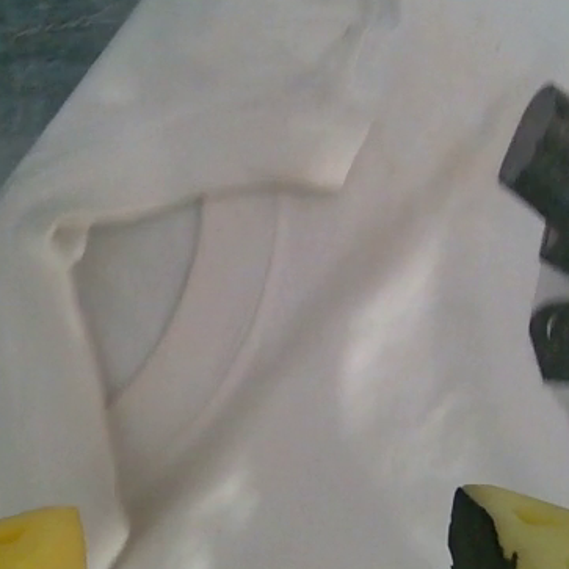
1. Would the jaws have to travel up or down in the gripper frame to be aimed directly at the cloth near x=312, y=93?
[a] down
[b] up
b
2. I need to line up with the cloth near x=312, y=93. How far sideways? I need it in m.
right: 0.014 m
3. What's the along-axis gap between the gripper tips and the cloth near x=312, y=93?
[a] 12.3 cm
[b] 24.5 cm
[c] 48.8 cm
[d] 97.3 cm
a
